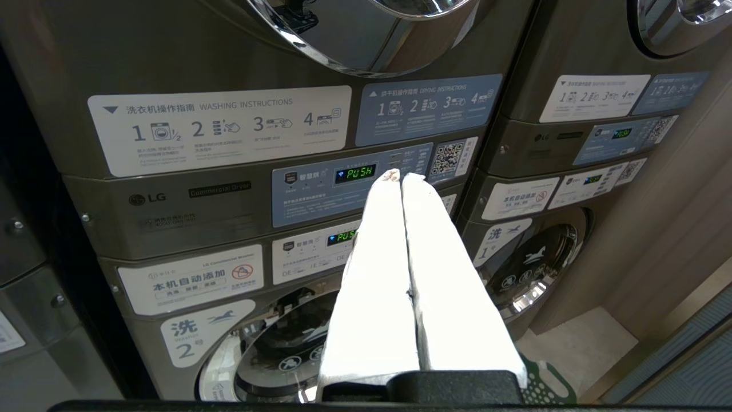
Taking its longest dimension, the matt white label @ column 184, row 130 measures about 28.3 centimeters.
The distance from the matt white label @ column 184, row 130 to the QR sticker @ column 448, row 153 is 44.0 centimeters.
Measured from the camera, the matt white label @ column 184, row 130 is 41.4 centimeters away.
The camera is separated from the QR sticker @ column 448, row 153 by 67.7 centimeters.
